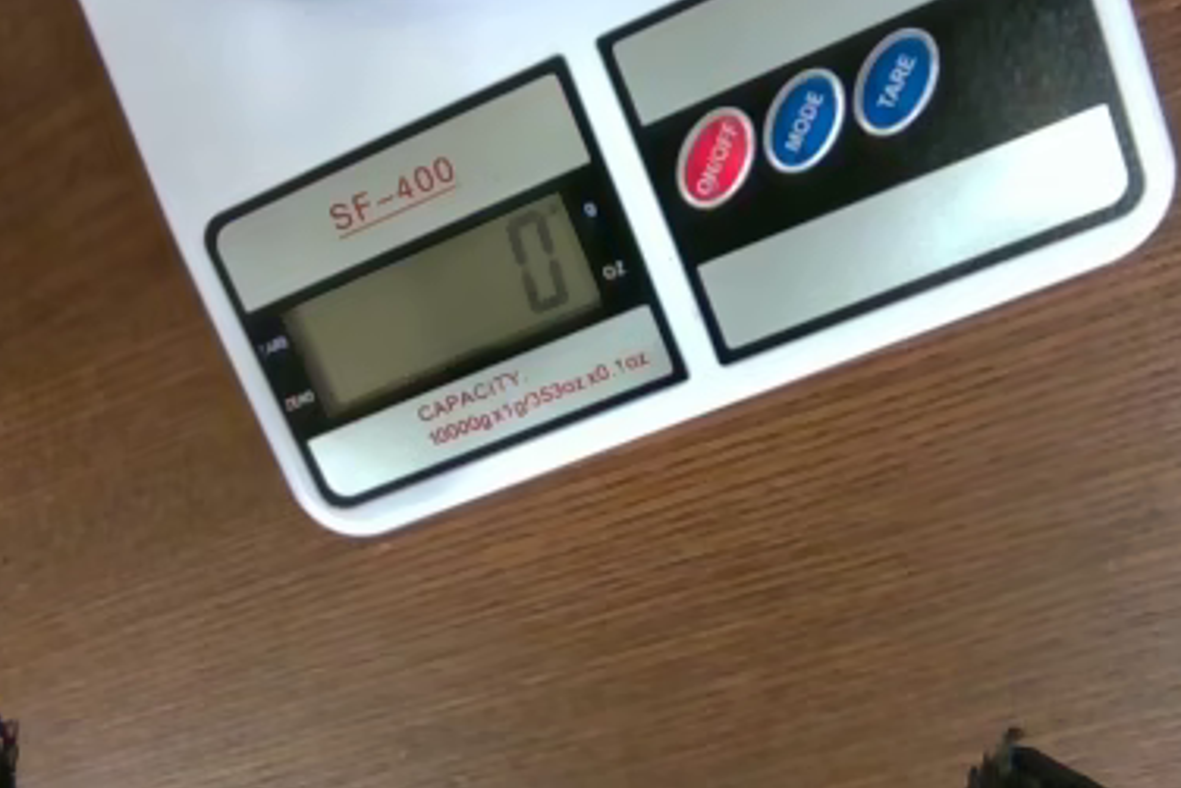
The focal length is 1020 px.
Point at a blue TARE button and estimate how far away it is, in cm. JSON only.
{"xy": [899, 70], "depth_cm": 15.4}
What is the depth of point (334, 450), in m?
0.18
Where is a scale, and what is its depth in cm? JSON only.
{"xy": [601, 158], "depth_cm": 16.3}
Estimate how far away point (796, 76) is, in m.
0.16
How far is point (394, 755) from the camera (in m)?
0.21
